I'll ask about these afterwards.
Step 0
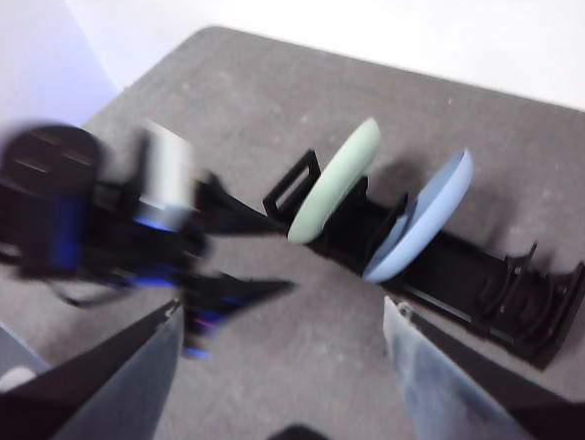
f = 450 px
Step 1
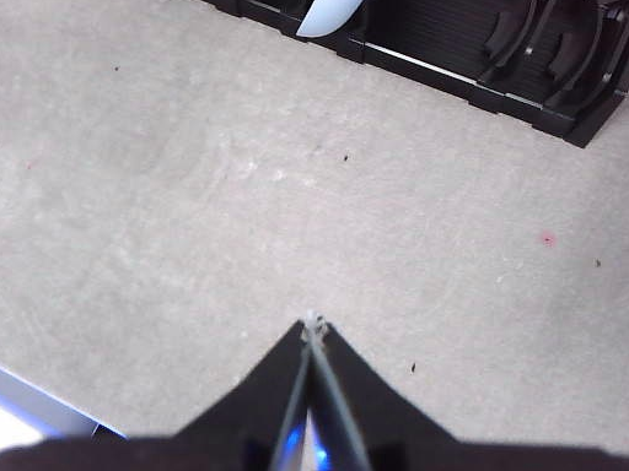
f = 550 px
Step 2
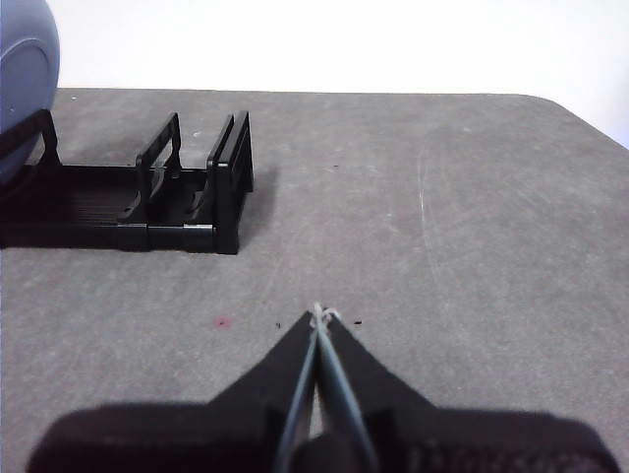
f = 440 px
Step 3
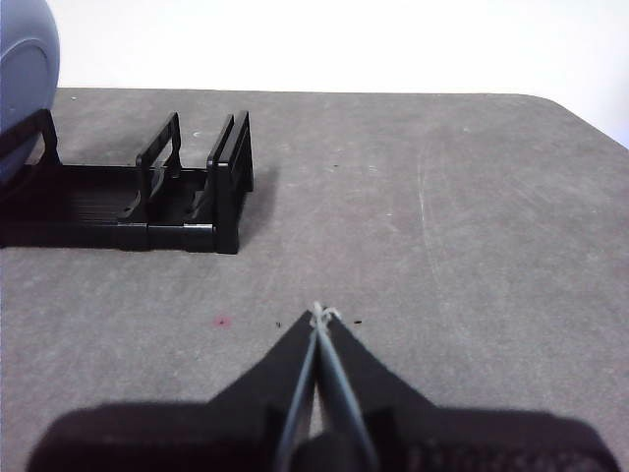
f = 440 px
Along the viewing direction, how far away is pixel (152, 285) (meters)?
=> 0.319
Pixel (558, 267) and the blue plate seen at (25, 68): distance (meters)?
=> 0.445
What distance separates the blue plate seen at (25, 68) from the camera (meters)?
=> 0.345
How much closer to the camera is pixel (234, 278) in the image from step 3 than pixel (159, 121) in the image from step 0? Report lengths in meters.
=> 0.590
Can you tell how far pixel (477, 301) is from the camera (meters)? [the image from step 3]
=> 0.314
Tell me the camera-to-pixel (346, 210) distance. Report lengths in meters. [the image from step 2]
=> 0.417
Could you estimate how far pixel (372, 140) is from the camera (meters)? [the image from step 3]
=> 0.560
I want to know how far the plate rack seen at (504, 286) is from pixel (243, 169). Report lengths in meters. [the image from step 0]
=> 0.455
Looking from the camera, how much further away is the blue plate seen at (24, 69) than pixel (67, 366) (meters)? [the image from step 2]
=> 0.087
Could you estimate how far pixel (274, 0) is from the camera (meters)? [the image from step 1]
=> 0.460
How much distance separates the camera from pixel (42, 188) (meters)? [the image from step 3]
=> 0.407
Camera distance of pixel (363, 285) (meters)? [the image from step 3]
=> 0.326
